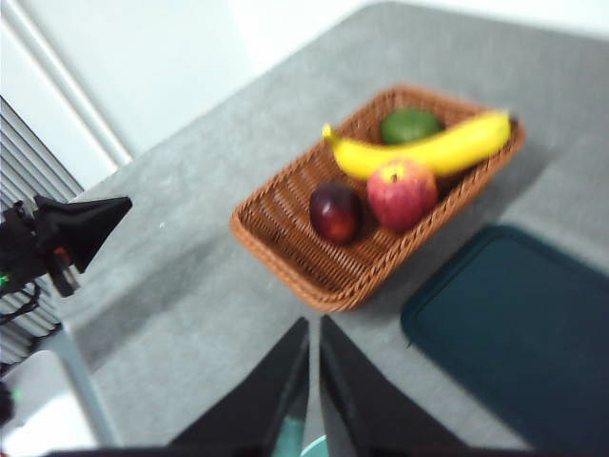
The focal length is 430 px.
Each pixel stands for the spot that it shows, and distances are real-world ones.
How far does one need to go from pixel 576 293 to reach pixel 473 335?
0.097m

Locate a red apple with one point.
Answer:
(402, 193)

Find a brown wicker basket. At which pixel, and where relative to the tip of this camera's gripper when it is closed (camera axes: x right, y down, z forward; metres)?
(286,239), offset (-0.031, -0.015, 0.379)

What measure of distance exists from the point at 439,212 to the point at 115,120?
1165 millimetres

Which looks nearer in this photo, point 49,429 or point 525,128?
point 49,429

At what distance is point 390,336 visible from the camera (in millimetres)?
400

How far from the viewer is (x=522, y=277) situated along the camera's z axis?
0.400 metres

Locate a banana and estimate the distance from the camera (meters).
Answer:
(428, 153), 0.448 meters

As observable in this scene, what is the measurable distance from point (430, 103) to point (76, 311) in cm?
49.8

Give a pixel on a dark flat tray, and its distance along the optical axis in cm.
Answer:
(514, 333), 36.9 cm

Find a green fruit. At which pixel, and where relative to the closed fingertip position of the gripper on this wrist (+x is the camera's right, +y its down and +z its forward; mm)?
(409, 125), offset (111, -147, 369)

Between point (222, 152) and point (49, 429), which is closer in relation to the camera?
point (49, 429)

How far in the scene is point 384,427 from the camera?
0.229 feet

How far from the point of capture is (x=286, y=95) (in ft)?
2.370

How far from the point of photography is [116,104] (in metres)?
1.244

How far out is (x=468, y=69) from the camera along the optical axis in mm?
630

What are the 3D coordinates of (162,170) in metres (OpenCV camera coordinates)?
(-0.235, -0.089, 0.675)

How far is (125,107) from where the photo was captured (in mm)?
1258

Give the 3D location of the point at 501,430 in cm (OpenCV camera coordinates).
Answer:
(14.4, 15.5, 32.8)

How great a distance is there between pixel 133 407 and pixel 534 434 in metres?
0.356

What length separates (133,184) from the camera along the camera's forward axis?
0.672 meters

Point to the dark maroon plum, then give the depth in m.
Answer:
(335, 212), 0.433 m

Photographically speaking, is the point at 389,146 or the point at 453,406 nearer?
the point at 453,406
